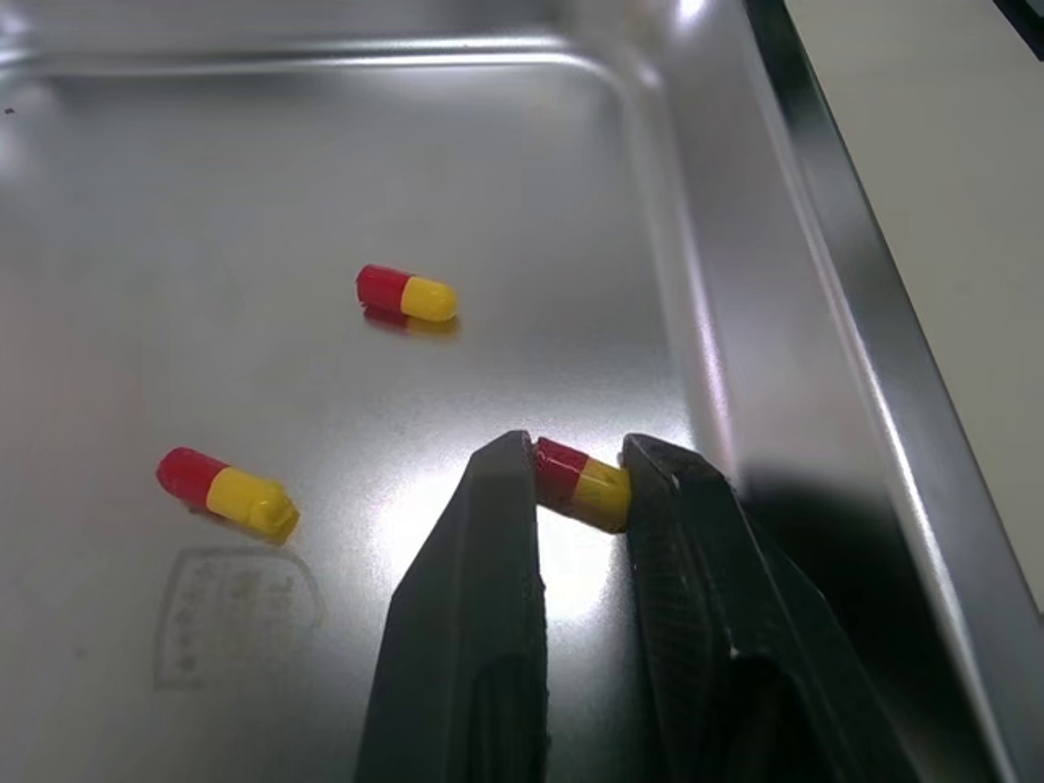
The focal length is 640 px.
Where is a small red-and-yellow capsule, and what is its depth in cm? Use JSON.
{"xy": [252, 501], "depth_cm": 9.1}
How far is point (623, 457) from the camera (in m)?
0.099
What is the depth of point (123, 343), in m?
0.113
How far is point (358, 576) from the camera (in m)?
0.094
